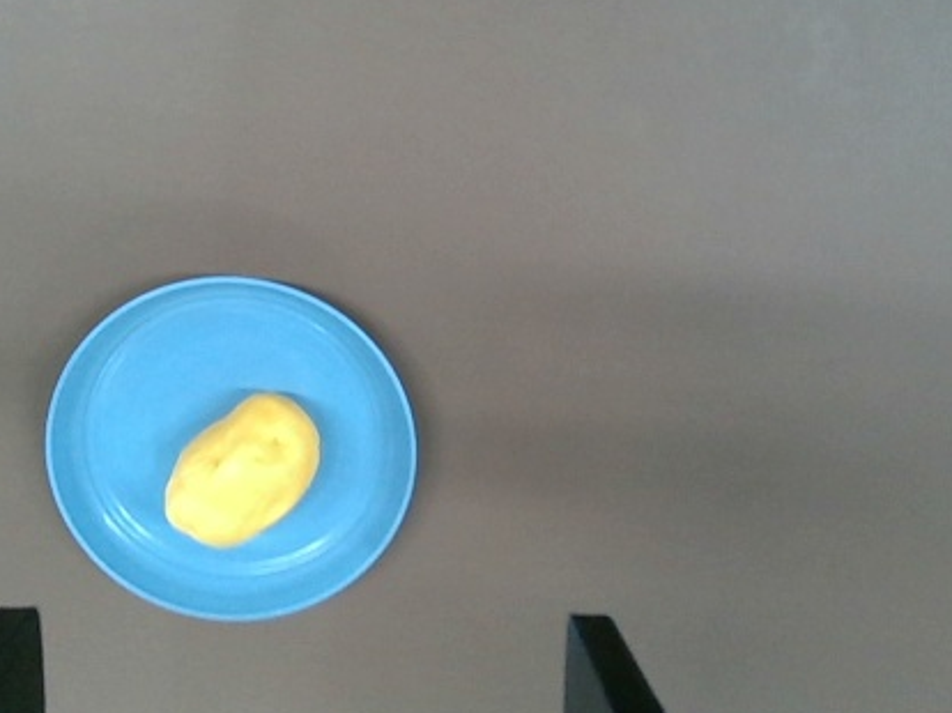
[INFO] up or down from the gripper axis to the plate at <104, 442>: Down
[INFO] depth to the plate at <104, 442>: 49.1 centimetres
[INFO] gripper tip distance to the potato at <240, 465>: 29.6 centimetres
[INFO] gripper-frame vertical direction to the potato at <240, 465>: Down
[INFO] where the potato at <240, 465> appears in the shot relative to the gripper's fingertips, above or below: Above
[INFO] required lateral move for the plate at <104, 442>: Left
